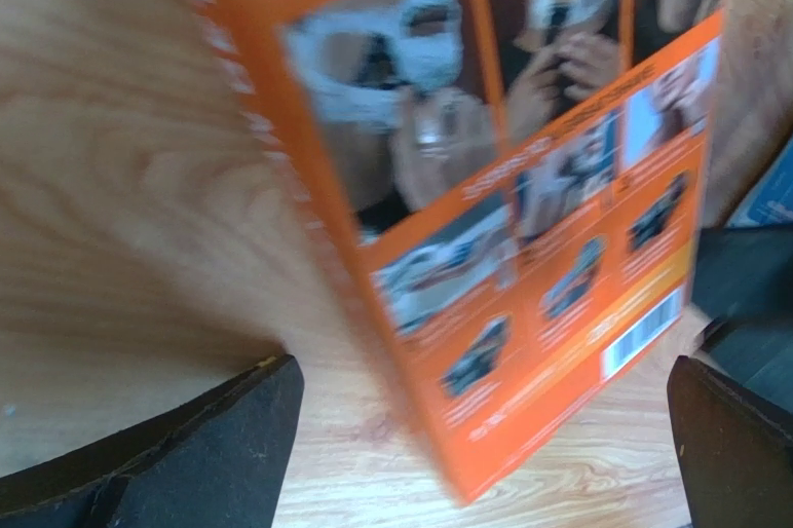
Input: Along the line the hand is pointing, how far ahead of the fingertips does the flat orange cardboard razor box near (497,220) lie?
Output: 1.4 cm
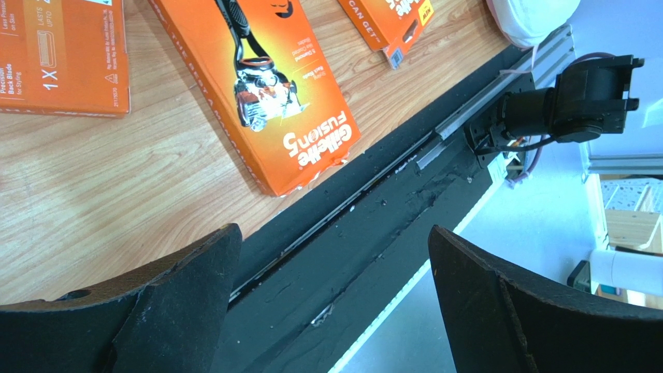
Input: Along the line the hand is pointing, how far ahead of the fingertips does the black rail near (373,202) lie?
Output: 13.1 cm
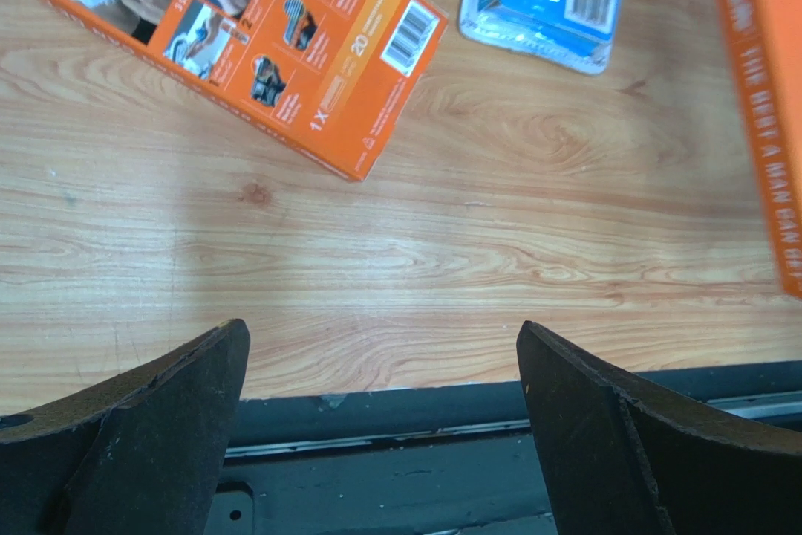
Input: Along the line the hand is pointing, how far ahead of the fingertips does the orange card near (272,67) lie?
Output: 14.1 cm
